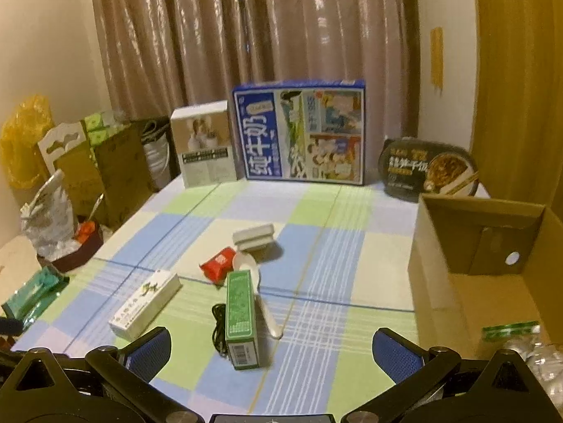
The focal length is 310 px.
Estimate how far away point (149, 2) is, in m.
1.180
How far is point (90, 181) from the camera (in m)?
1.111
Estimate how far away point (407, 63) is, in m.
1.136
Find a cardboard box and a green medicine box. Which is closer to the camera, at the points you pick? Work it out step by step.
Cardboard box: pixel (466, 287), depth ≈ 38.7 cm
Green medicine box: pixel (239, 325), depth ≈ 32.0 cm
Comparison: 32.0 < 38.7
Closer to the camera: green medicine box
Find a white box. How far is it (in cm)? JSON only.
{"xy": [154, 293], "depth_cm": 41.7}
